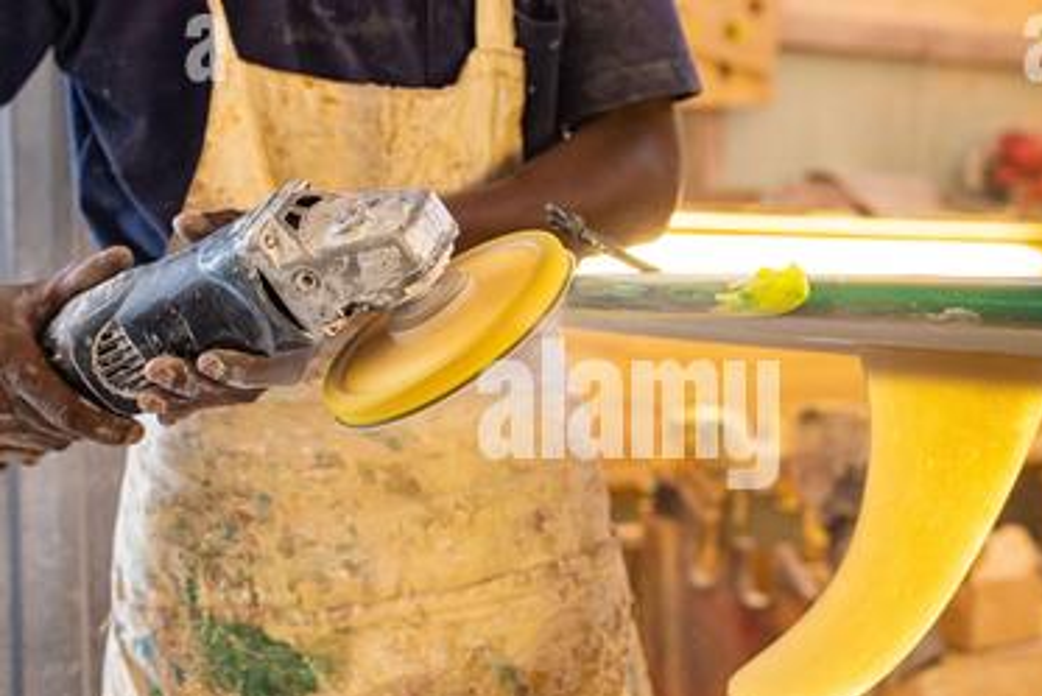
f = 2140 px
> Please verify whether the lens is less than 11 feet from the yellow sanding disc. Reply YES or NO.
YES.
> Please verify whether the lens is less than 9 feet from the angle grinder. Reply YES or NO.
YES.
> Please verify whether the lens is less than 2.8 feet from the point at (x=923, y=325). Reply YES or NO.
NO.
